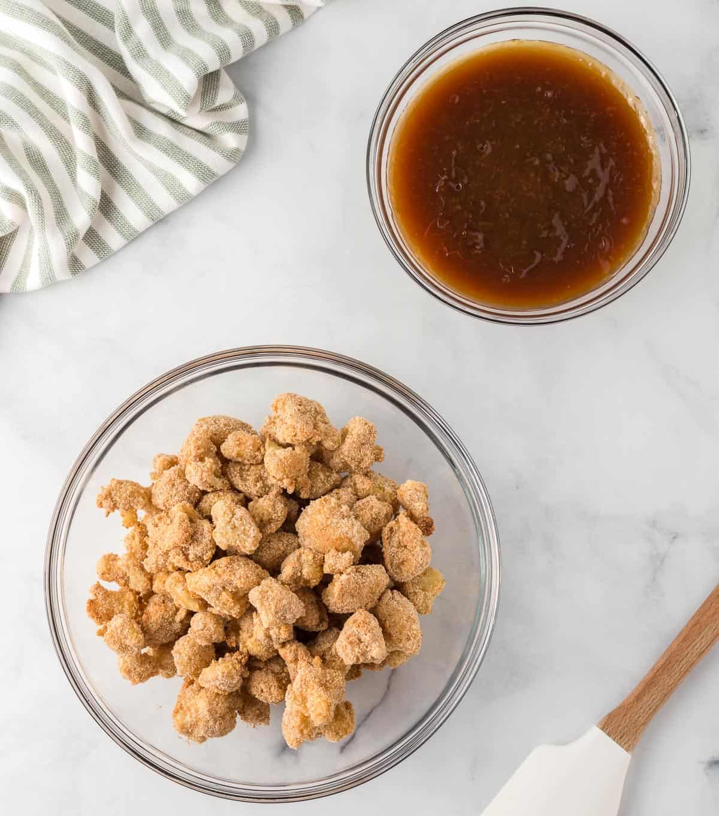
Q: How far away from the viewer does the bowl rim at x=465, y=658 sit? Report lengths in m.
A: About 0.60 m.
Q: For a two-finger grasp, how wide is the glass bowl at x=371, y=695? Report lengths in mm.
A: About 231 mm.
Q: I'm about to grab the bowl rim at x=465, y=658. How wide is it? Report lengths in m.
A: About 0.23 m.
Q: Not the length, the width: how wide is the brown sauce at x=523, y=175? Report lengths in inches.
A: About 5 in.
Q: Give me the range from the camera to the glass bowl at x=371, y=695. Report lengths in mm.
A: About 600 mm.
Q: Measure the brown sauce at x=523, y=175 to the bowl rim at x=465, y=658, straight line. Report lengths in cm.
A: About 24 cm.
